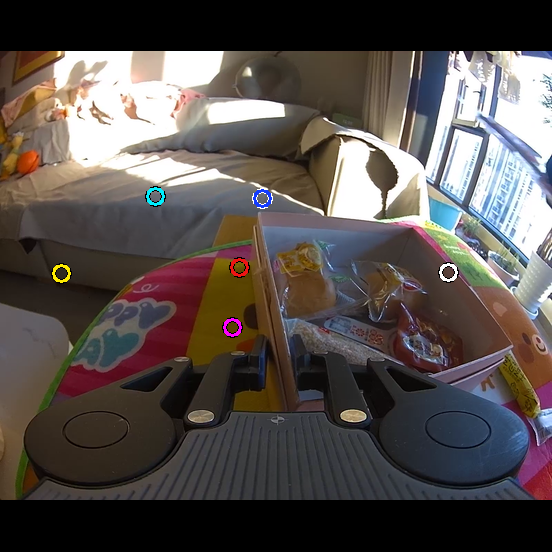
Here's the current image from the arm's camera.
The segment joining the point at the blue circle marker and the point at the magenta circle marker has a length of twenty-one inches.
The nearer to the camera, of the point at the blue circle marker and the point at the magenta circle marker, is the point at the magenta circle marker.
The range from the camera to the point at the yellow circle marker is thirty inches.
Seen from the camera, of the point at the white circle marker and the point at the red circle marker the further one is the point at the red circle marker.
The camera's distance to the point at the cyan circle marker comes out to twenty-six inches.
